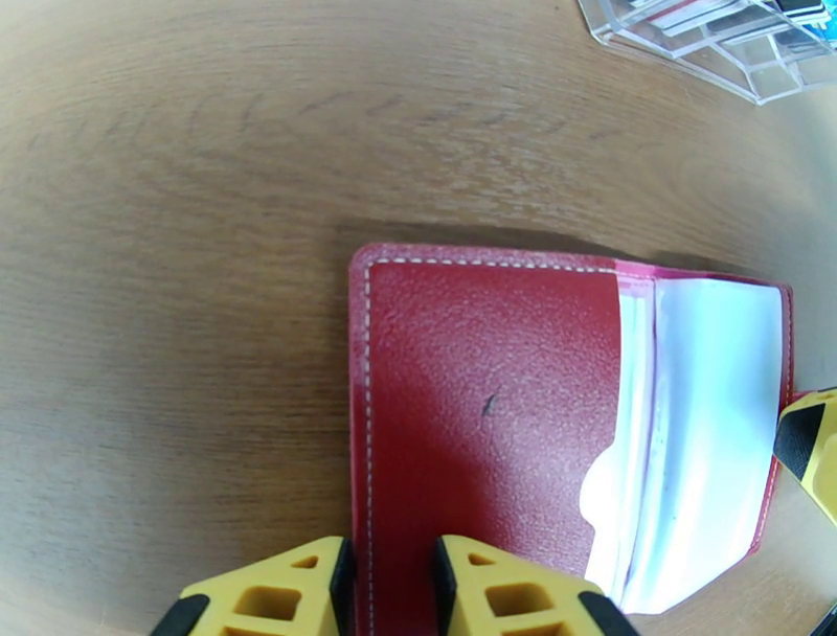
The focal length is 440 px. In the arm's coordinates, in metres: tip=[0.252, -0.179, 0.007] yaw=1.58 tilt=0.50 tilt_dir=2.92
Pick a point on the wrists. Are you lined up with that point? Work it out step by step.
Wrists: at (267, 602)
Spot straight below the gripper: (411, 546)
Gap right in the image ≈ -0.031 m
Gap up in the image ≈ -0.004 m
Image right, in the arm's axes = (cos(yaw), sin(yaw)) = (cos(1.58), sin(1.58)) = (-0.009, 1.000)
Image up, in the arm's axes = (-sin(yaw), cos(yaw)) = (-1.000, -0.009)
Move = gap right · image right + gap up · image up = -0.031 · (-0.009, 1.000) + (-0.004) · (-1.000, -0.009) = (0.004, -0.031) m
Goal = tip + move = (0.252, -0.179) + (0.004, -0.031) = (0.256, -0.210) m
Length of the move = √(0.004² + (-0.031)²) = 0.031 m
Lined up (within 0.02 m)? 0.031 ≥ 0.02, so no
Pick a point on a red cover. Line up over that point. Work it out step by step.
Red cover: at (492, 396)
Spot straight below the gripper: (411, 546)
Gap right in the image ≈ 0.015 m
Gap up in the image ≈ 0.035 m
Image right, in the arm's axes = (cos(yaw), sin(yaw)) = (cos(1.58), sin(1.58)) = (-0.009, 1.000)
Image up, in the arm's axes = (-sin(yaw), cos(yaw)) = (-1.000, -0.009)
Move = gap right · image right + gap up · image up = 0.015 · (-0.009, 1.000) + 0.035 · (-1.000, -0.009) = (-0.035, 0.015) m
Goal = tip + move = (0.252, -0.179) + (-0.035, 0.015) = (0.217, -0.164) m
Length of the move = √((-0.035)² + 0.015²) = 0.038 m
Already lined up (within 0.02 m)? 0.038 ≥ 0.02, so no
